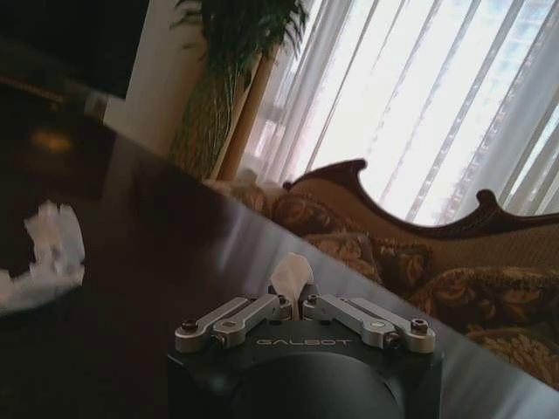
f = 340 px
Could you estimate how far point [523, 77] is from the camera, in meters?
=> approx. 1.774 m
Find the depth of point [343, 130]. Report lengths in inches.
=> approx. 90.2 in
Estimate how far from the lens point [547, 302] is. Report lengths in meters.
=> approx. 1.054 m
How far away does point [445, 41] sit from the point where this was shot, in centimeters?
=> approx. 195.7 cm
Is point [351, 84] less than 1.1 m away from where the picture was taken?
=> no
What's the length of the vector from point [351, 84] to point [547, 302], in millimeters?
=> approx. 1684 mm
